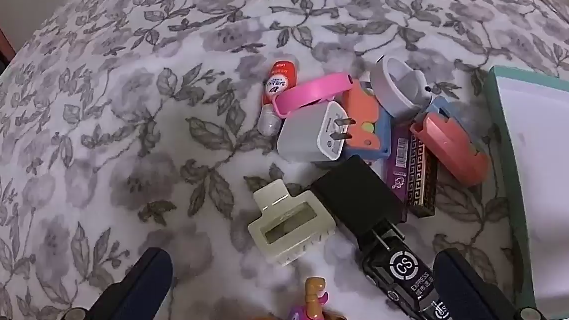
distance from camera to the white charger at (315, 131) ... 21.2 centimetres.
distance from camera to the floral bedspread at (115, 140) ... 27.3 centimetres.
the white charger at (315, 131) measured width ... 4.9 centimetres.
